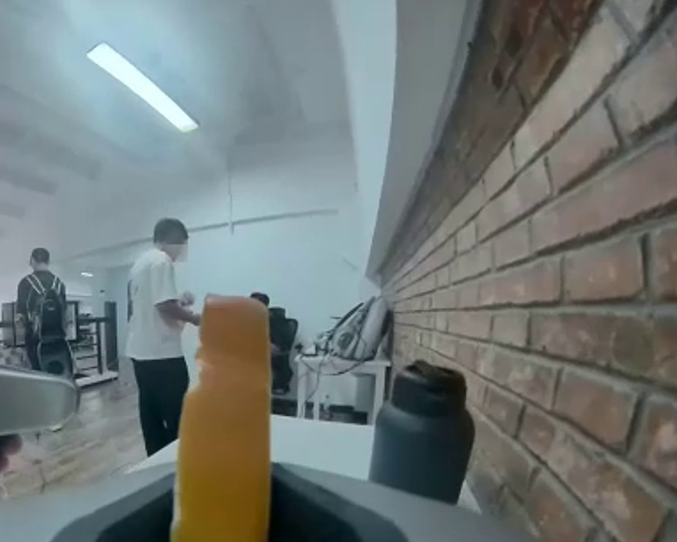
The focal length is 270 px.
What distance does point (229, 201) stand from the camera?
2.966 meters

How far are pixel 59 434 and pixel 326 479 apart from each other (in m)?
2.791

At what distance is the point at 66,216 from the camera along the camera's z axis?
2.907 meters

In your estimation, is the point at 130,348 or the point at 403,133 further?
the point at 130,348

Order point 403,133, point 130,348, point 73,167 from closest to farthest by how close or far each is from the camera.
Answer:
point 403,133
point 130,348
point 73,167

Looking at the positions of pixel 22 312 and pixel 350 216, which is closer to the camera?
pixel 22 312

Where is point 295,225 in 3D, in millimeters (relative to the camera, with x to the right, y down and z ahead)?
(-449, -493, 2925)

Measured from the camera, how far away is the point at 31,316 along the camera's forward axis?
122.0 centimetres

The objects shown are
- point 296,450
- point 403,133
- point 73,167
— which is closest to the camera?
point 296,450

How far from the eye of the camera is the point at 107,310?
283.8 cm

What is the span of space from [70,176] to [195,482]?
476.5cm

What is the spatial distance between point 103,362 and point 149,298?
9.826 feet

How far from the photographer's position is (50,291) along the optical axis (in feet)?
4.490

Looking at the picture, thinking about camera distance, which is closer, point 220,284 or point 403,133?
point 403,133

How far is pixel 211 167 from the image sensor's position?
303.2 centimetres

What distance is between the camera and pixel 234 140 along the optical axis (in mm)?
3054

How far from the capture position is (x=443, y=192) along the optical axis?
73.9cm

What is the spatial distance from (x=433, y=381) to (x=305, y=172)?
2978mm

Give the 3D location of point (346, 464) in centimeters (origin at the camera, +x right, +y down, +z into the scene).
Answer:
(4.0, 37.9, 46.1)

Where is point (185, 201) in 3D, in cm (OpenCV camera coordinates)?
(-180.8, -95.1, 297.2)

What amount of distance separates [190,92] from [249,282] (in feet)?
6.671

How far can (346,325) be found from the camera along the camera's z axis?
1.727 metres

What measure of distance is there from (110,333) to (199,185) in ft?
8.120
